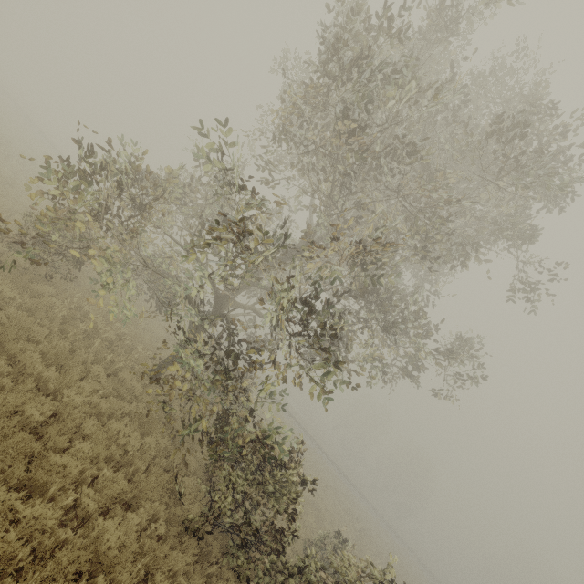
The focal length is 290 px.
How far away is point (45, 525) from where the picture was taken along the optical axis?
4766 mm

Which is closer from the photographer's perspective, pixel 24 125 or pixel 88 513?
pixel 88 513

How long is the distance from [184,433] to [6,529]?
3.28m

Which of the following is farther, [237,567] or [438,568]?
[438,568]

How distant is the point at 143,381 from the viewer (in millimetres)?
10539

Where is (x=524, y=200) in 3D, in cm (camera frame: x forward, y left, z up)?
(846, -673, 266)

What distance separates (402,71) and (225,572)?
11881 mm

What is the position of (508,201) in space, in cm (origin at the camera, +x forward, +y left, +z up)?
(938, -696, 292)

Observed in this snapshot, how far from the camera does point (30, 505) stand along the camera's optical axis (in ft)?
15.5

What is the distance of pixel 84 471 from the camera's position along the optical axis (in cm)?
620

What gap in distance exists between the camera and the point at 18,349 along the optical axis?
22.3 ft

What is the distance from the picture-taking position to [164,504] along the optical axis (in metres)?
7.50

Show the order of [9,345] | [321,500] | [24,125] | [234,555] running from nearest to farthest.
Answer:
[9,345] → [234,555] → [321,500] → [24,125]

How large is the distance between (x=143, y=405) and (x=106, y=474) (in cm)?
322

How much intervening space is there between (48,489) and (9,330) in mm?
3754

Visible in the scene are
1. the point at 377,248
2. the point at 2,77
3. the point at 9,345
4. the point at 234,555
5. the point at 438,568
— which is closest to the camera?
the point at 377,248

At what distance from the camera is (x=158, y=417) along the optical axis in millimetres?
10164

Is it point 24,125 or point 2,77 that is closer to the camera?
point 24,125

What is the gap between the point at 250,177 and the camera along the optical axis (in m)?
4.84

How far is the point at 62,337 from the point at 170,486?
544cm

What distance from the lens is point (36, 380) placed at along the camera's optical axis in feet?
21.0
